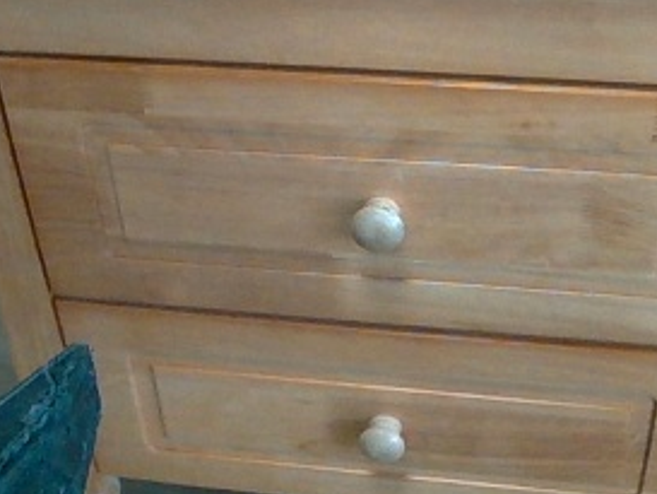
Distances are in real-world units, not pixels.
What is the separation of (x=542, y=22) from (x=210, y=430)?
325mm

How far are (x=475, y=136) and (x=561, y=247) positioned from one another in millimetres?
74

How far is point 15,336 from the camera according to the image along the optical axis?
0.569m

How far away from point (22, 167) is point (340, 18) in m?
0.188

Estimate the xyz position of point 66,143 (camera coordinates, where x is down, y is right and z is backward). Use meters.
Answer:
(-0.051, -0.128, -0.478)

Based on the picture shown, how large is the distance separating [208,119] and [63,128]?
0.074m

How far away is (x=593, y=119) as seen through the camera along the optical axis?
1.353 feet

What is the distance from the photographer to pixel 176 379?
568 millimetres

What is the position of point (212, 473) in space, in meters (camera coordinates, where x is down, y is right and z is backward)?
(0.139, -0.070, -0.616)

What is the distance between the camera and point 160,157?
1.548ft

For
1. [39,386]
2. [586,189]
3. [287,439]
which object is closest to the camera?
[39,386]

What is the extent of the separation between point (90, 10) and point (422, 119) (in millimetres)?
158

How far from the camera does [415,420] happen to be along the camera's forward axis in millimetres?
551

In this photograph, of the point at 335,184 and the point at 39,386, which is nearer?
the point at 39,386

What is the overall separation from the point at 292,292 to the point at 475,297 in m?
0.095

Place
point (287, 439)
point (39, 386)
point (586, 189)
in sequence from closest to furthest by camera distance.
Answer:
point (39, 386), point (586, 189), point (287, 439)

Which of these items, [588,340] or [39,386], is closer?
[39,386]

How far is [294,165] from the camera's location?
458 mm

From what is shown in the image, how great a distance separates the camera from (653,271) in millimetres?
456

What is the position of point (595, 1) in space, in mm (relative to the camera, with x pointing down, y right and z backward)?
(-101, 110, -380)

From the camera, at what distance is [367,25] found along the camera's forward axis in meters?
0.408

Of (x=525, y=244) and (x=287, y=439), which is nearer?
(x=525, y=244)

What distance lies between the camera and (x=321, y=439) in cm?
57.6
